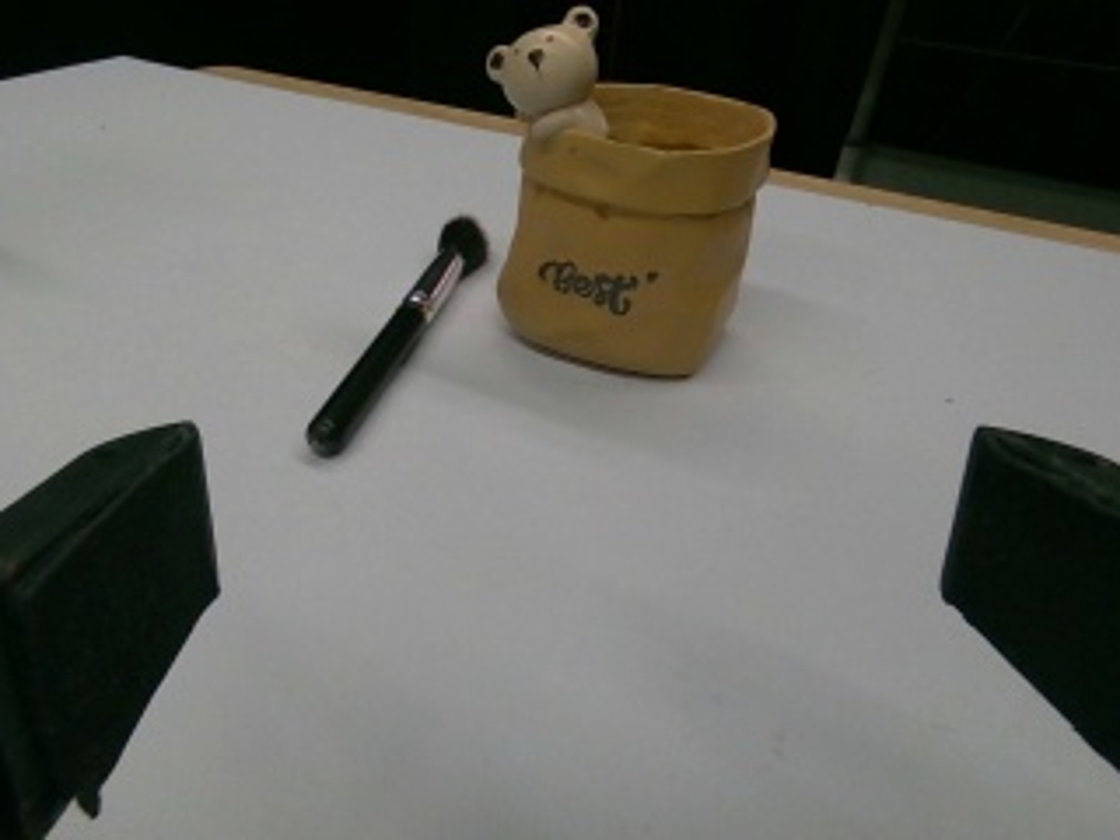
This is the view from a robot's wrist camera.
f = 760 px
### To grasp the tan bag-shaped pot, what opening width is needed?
7.4 cm

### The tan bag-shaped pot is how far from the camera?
23.2 cm

